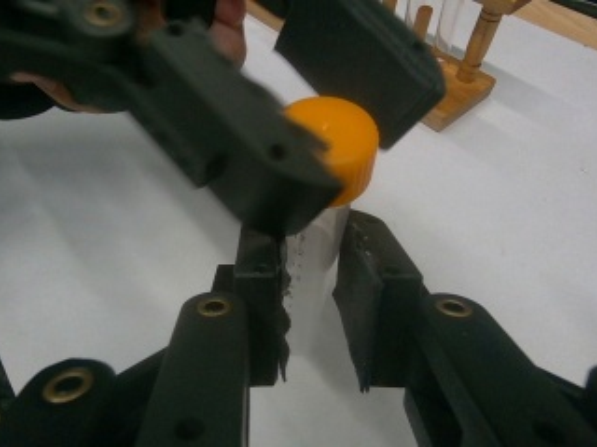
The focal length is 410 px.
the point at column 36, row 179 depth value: 26.7 cm
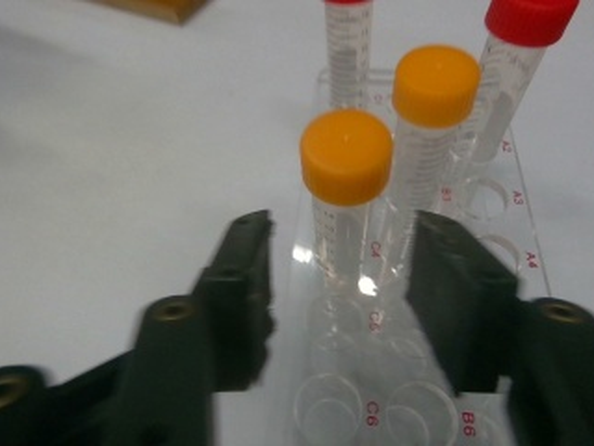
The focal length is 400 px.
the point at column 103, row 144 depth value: 26.9 cm
